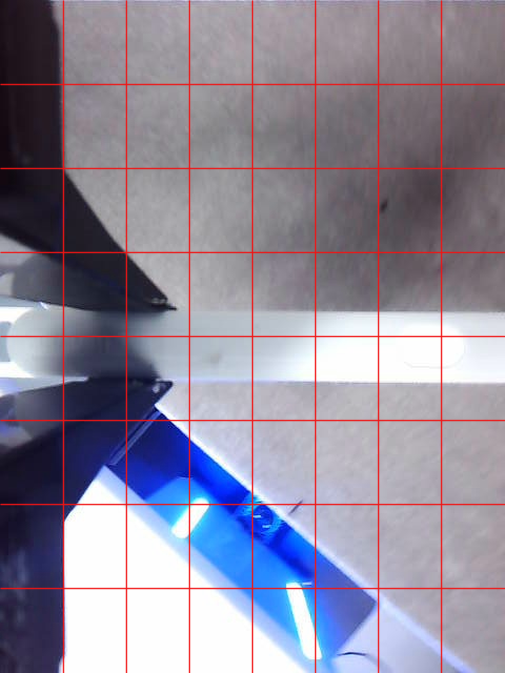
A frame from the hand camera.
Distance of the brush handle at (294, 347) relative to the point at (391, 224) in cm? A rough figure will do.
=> 15 cm
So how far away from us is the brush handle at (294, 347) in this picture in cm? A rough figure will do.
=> 12 cm
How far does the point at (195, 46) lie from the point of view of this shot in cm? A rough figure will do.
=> 25 cm
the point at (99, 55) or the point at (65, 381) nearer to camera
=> The point at (65, 381)
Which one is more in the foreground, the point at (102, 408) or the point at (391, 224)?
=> The point at (102, 408)
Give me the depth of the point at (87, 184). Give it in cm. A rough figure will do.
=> 25 cm
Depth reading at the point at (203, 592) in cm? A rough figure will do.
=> 25 cm
